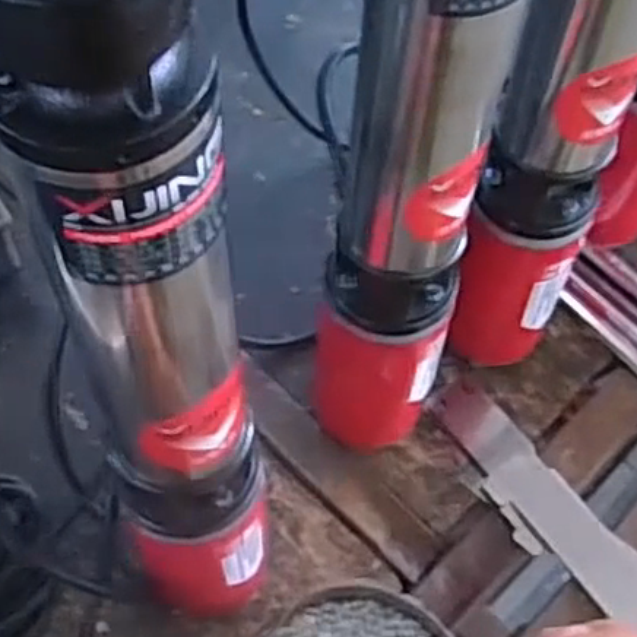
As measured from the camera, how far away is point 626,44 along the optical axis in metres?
0.48

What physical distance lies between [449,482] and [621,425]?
0.447 ft

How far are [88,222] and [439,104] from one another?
201mm

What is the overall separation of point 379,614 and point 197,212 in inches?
16.28

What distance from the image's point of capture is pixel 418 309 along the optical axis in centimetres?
54.4

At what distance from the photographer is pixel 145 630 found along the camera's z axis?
0.64m

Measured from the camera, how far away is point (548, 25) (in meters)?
0.48

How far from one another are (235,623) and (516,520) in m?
0.20

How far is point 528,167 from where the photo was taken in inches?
21.73

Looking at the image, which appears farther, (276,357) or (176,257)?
(276,357)

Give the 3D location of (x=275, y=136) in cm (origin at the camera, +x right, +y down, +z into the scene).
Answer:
(-3.7, -15.8, 83.6)

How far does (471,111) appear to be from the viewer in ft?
1.40

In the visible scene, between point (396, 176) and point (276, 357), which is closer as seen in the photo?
point (396, 176)

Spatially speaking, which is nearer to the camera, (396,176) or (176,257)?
(176,257)

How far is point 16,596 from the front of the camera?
0.62 m

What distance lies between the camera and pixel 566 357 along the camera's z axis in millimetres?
750

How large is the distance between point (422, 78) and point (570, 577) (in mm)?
392

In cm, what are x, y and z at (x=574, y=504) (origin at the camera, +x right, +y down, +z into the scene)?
(17.2, 12.4, 67.9)

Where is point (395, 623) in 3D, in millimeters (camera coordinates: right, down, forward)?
(47, 187, 624)

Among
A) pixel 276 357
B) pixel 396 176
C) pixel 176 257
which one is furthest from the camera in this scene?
pixel 276 357

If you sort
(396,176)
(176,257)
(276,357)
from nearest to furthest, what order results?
(176,257), (396,176), (276,357)

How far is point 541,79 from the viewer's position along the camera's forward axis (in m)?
0.51

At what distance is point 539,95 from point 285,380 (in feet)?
0.99
